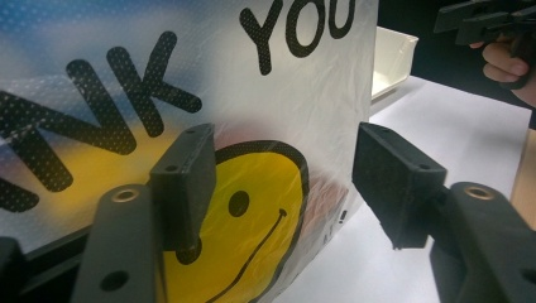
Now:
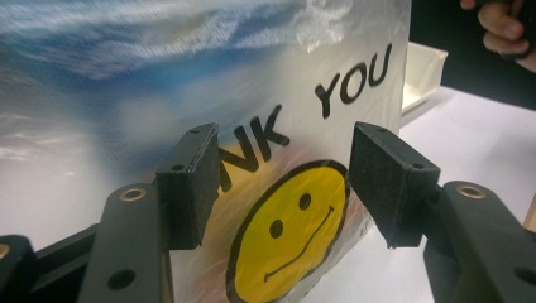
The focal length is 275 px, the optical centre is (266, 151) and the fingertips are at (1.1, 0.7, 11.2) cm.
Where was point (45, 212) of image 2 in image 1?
out of view
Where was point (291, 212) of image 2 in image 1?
[216, 221]
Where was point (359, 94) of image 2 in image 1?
[316, 43]
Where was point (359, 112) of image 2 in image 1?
[318, 73]
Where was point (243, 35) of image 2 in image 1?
out of view
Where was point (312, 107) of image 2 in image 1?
[240, 52]
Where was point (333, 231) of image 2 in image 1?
[285, 244]
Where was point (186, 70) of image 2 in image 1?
out of view
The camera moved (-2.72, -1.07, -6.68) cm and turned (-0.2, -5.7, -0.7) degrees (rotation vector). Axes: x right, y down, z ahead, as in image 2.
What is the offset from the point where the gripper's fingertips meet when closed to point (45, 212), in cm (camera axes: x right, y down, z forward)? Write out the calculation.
In image 1: out of view, so can't triangulate
Depth ≈ 8.9 cm
Right of the camera = (x - centre x) * depth / focal length = (45 - 266) * 8.9 / 275 = -7.2 cm
Down from the camera = (y - centre y) * depth / focal length = (212 - 151) * 8.9 / 275 = 2.0 cm
From the fingertips = (right, down, depth) - fingertips = (-7.2, 2.0, 8.9) - (1.1, 0.7, 11.2) = (-8.3, 1.3, -2.3) cm
Between the fingers? no
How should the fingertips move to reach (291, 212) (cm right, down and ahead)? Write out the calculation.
In image 1: (216, 221)
Lens distortion: small
With the camera's turn undone = (216, 221) rotated by (0.2, 5.7, 0.7) degrees = (243, 219)
Parallax in x = 243 - 291 = -48 px
Pixels from centre = 243 - 266 = -23 px
Depth = (focal length * move right - pixels from centre * move ahead) / parallax = (275 * (-2.72) - (-23) * (-6.68)) / (-48) = (-748 - 153.64) / (-48) = -901.64 / (-48) = 18.8 cm
Right of the camera = (x - centre x) * depth / focal length = (291 - 266) * 18.8 / 275 = 1.7 cm
Down from the camera = (y - centre y) * depth / focal length = (212 - 151) * 18.8 / 275 = 4.2 cm
From the fingertips = (right, down, depth) - fingertips = (1.7, 4.2, 18.8) - (1.1, 0.7, 11.2) = (0.6, 3.5, 7.6) cm
Between the fingers? no
